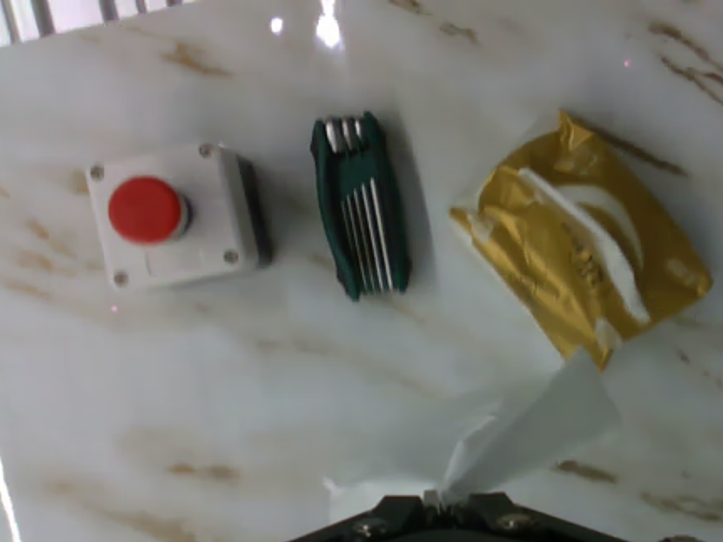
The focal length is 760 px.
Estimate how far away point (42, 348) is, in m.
0.46
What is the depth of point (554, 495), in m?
0.47
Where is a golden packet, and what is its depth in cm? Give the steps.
Position in the image: (581, 242)
Opposite edges: (510, 156), (649, 326)
Apparent size = √((649 - 510)² + (326 - 156)²) = 220 px
True size ≈ 11.9 cm
Depth = focal length · true size / apparent size = 760 · 11.9 / 220 = 41.1 cm
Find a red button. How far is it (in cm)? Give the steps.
Position in the image: (148, 212)
Opposite edges: (120, 186), (171, 237)
Apparent size = √((171 - 120)² + (237 - 186)²) = 72 px
True size ≈ 3.4 cm
Depth = focal length · true size / apparent size = 760 · 3.4 / 72 = 35.9 cm
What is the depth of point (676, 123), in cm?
46.4
